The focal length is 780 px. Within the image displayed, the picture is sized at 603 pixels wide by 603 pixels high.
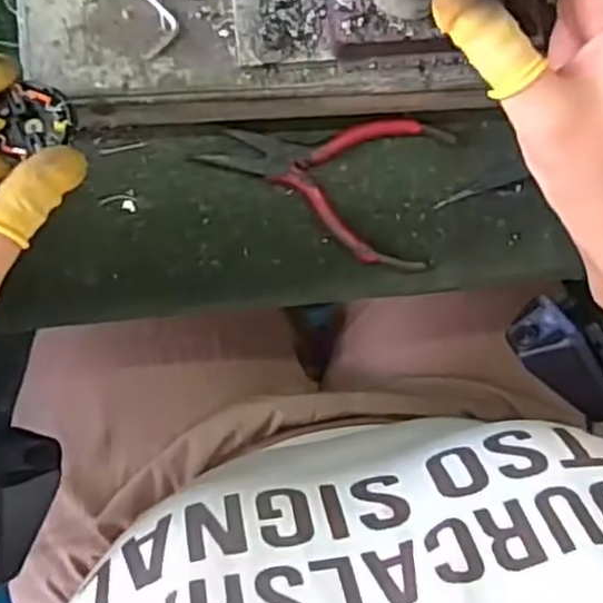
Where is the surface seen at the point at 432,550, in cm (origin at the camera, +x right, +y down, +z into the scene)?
(4.8, 9.0, 29.0)

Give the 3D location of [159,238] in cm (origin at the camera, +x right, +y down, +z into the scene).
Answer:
(-6.6, -3.0, 36.8)

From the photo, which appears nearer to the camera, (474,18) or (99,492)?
(474,18)

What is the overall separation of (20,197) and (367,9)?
0.146 m

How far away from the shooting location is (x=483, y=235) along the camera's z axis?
0.381m

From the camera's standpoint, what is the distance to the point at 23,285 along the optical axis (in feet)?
1.163

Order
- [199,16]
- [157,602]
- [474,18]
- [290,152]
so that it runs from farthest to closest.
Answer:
[290,152]
[199,16]
[157,602]
[474,18]

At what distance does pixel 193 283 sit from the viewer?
371mm

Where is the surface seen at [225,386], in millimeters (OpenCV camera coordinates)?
(-53, 58, 549)

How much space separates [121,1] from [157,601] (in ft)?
0.761

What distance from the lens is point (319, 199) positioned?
1.199 feet

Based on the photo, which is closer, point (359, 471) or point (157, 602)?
point (157, 602)

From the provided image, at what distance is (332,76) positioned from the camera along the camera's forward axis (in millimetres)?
324

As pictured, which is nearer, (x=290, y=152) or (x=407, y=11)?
(x=407, y=11)

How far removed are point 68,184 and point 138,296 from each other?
0.100 metres

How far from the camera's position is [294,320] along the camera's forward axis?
25.09 inches

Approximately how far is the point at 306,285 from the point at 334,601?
0.494 ft

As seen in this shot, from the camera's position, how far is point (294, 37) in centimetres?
31.1

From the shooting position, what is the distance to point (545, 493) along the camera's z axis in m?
0.300

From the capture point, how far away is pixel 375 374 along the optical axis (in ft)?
1.876

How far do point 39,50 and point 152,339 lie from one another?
0.830ft

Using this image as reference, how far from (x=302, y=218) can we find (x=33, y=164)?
139 mm

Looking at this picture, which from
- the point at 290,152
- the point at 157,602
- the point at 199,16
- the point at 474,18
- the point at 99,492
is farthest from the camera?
the point at 99,492
